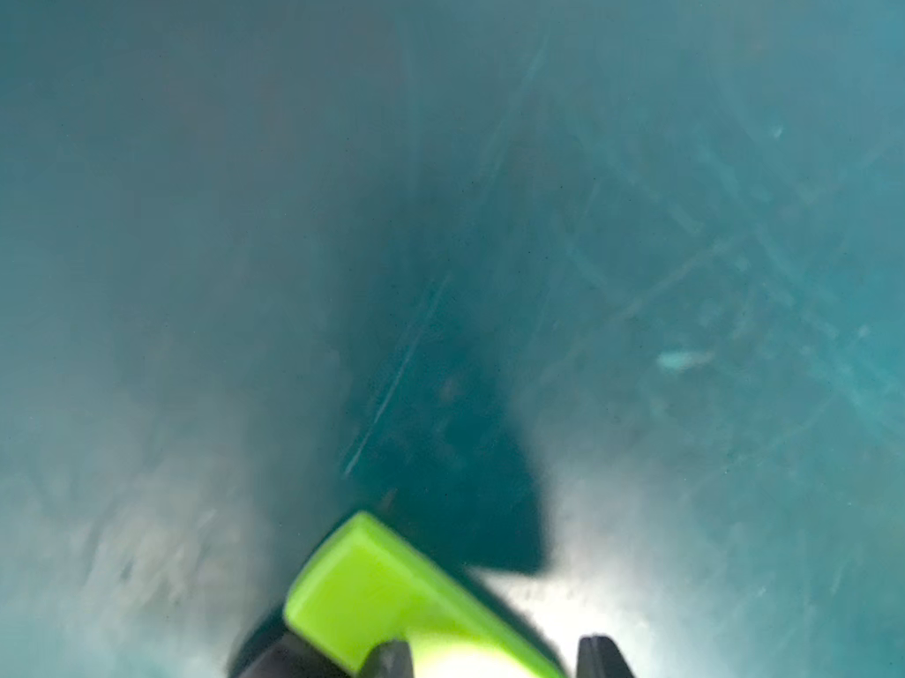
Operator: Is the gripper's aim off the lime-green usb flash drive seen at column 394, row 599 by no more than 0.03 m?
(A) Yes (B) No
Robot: A
